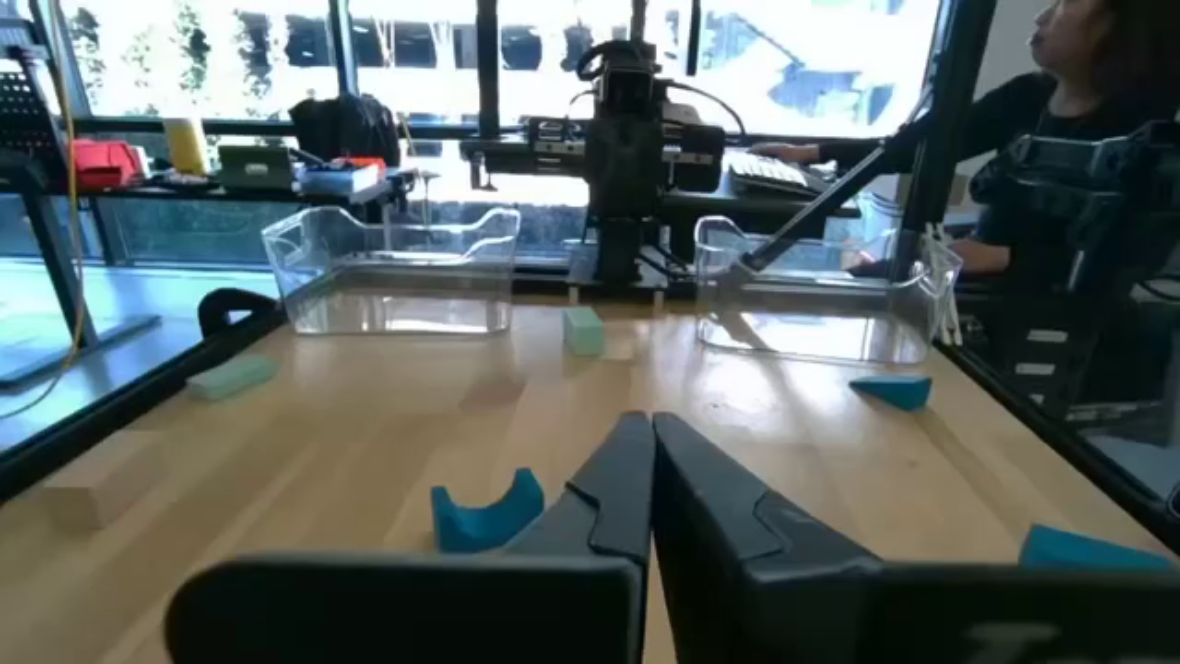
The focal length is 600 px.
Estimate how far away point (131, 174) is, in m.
2.032
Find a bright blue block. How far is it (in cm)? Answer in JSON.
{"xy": [1055, 546], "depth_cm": 31.6}
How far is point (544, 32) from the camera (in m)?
2.490
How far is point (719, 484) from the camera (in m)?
0.075
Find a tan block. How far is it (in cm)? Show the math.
Location: (104, 480)
Edge pixels: (88, 453), (127, 509)
Size in pixels = √((127 - 88)² + (509 - 453)²) = 68 px
Real size ≈ 4.3 cm
Distance from the camera = focal length · real size / size in pixels = 600 · 4.3 / 68 = 37.9 cm
